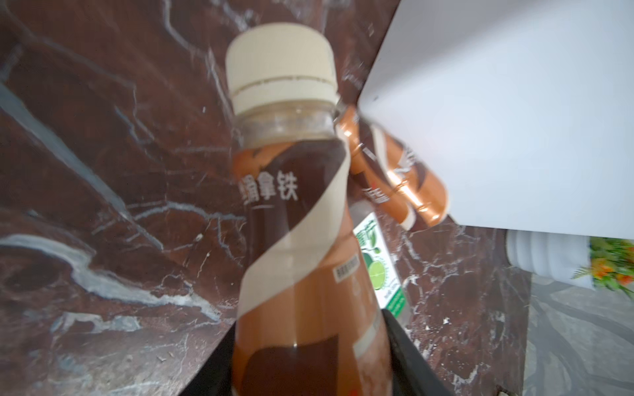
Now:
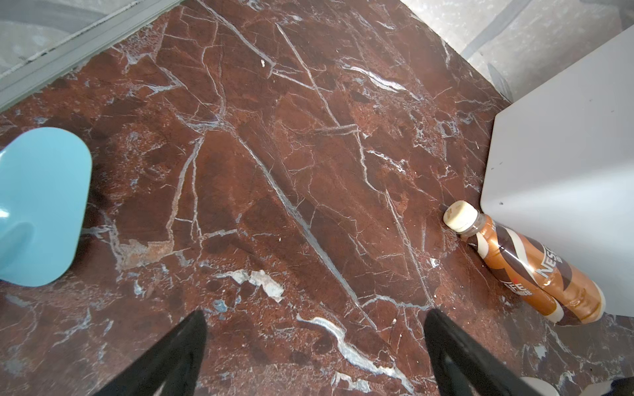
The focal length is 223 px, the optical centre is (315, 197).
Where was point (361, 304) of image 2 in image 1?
[133, 215]
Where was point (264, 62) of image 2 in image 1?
out of view
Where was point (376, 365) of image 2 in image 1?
[157, 295]
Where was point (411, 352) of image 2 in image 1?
[223, 273]
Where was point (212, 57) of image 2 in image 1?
out of view
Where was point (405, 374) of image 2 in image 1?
[208, 300]
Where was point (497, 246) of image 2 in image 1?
[357, 143]
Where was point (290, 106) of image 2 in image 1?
out of view
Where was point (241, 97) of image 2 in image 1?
out of view
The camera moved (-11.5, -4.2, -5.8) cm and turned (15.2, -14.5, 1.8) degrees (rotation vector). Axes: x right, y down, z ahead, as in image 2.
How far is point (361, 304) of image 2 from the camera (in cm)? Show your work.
Same point in image 1: (133, 215)
Lens distortion: small, but non-square pixels can throw off triangulation
Depth by eye ~ 20.7 cm
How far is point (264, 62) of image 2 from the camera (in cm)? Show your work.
Same point in image 1: out of view, so can't triangulate
Depth by eye ~ 24.6 cm
